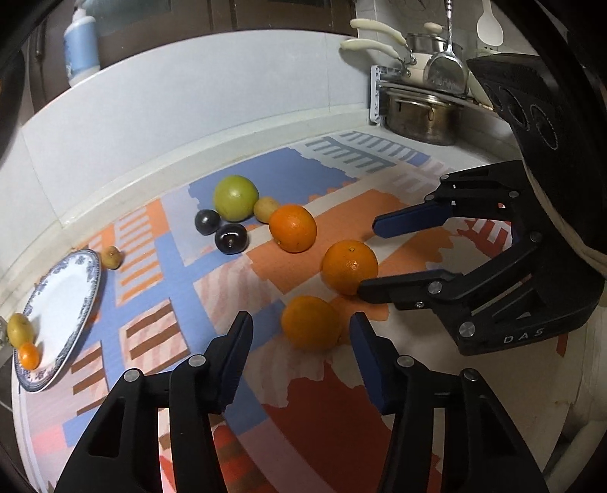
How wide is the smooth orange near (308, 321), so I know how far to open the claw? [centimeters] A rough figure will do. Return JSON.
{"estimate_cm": 3}
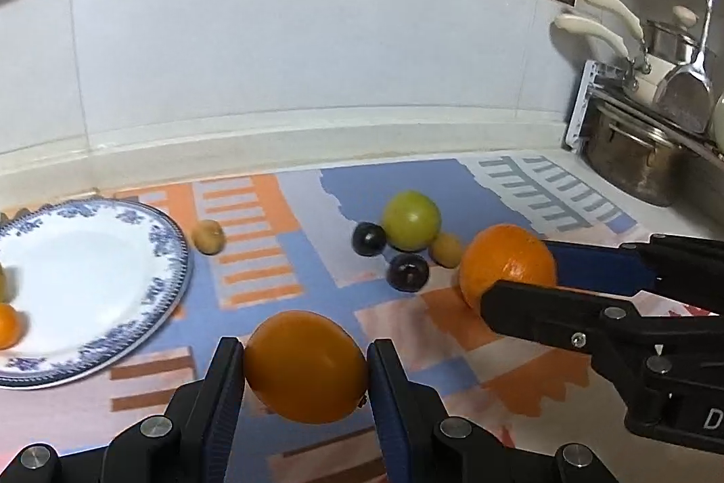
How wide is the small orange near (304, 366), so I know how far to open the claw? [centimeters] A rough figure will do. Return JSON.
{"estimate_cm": 4}
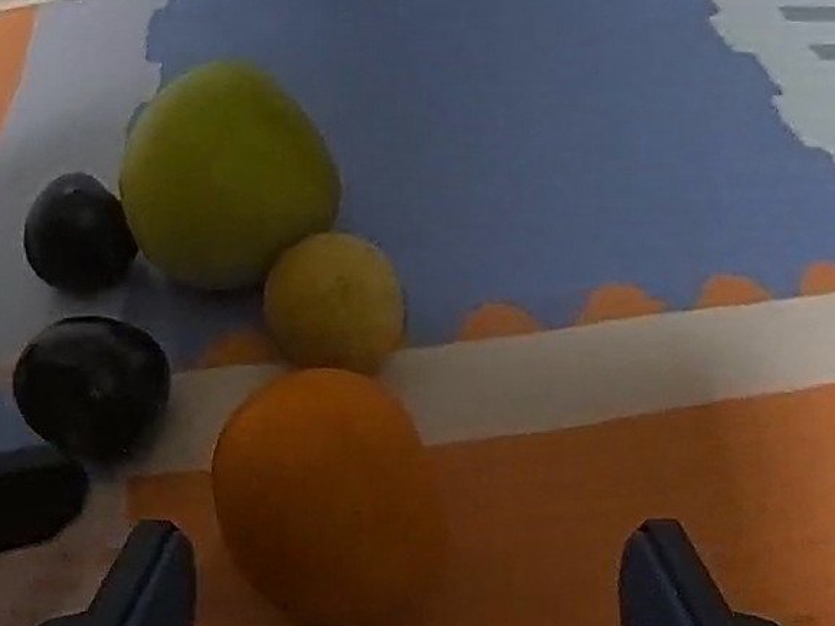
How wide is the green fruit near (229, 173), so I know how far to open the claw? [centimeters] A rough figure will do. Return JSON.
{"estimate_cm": 4}
